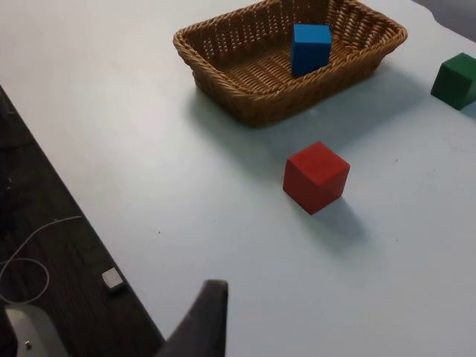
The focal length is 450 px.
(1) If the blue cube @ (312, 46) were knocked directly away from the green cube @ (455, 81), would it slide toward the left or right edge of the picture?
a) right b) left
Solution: b)
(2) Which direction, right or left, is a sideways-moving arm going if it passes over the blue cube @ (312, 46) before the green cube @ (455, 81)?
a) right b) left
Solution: a)
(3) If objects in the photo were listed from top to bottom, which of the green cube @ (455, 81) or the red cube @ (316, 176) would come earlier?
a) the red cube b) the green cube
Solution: b)
